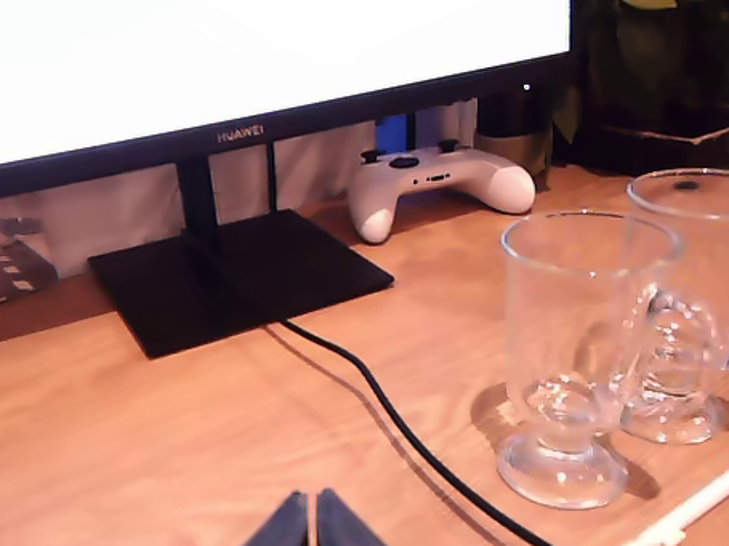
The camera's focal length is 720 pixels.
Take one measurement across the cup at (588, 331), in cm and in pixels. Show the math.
True size ~ 12.2 cm
Opposite edges: (585, 508), (591, 212)
Size in pixels = sqrt((591 - 585)**2 + (508 - 212)**2) = 296 px
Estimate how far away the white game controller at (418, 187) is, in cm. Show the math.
True size ~ 14.1 cm
Opposite edges: (350, 202), (519, 166)
Size in pixels = sqrt((519 - 350)**2 + (202 - 166)**2) = 173 px
Distance from the camera = focal length * true size / size in pixels = 720 * 14.1 / 173 = 58.7 cm
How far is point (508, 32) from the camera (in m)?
0.494
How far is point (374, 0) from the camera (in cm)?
44.3
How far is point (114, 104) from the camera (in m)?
0.398
